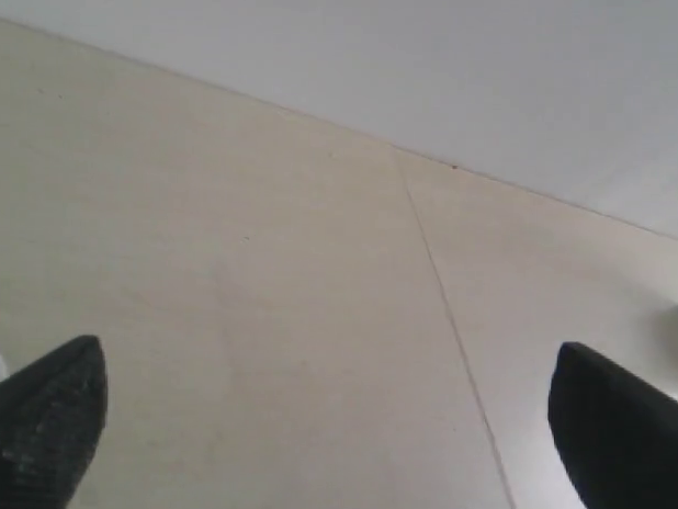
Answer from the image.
Which sits in front relative to the camera, pixel (x=268, y=373) or pixel (x=600, y=496)? Answer: Pixel (x=600, y=496) is closer to the camera.
Which sits in front relative to the camera, pixel (x=218, y=361) or pixel (x=218, y=156)? Answer: Pixel (x=218, y=361) is closer to the camera.
Which sits in front relative to the camera, pixel (x=339, y=91) or pixel (x=394, y=479)? Answer: Pixel (x=394, y=479) is closer to the camera.
What's the depth to pixel (x=663, y=89)? Answer: About 25.2 inches from the camera.
Taking depth into account, what's the distance between pixel (x=600, y=496) and pixel (x=394, y=479)? Answer: roughly 12.2 inches
What's the length of the vector from pixel (x=339, y=91) to pixel (x=663, y=89)? Answer: About 15.7 inches, straight-line.
